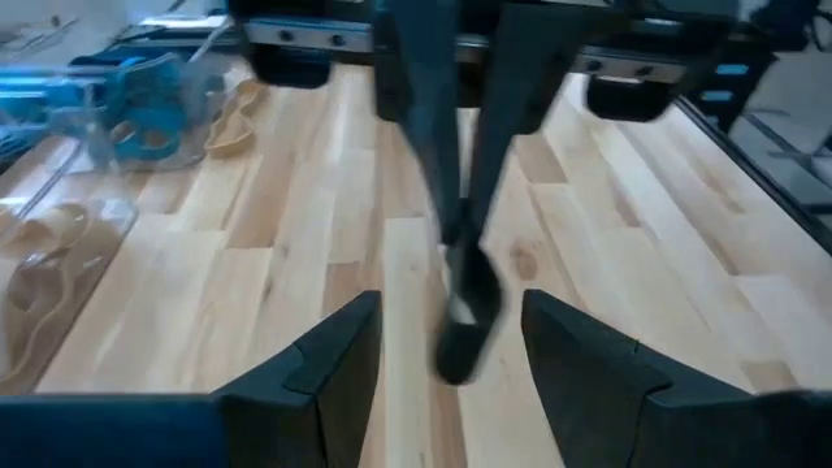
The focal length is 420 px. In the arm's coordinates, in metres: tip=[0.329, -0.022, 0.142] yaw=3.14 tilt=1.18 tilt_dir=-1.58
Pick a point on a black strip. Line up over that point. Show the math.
Black strip: pixel (807, 221)
Spot straight below the gripper: below the image
Gap right in the image ≈ 0.328 m
Gap up in the image ≈ 0.208 m
Image right, in the arm's axes = (cos(yaw), sin(yaw)) = (cos(3.14), sin(3.14)) = (-1.000, 0.002)
Image up, in the arm's axes = (-sin(yaw), cos(yaw)) = (-0.002, -1.000)
Move = gap right * image right + gap up * image up = 0.328 * (-1.000, 0.002) + 0.208 * (-0.002, -1.000) = (-0.328, -0.207) m
Target = tip + move = (0.329, -0.022) + (-0.328, -0.207) = (0.001, -0.229) m
Distance to move = sqrt((-0.328)^2 + (-0.207)^2) = 0.388 m
Lined up before the move (within 0.02 m)? 0.388 >= 0.02, so no
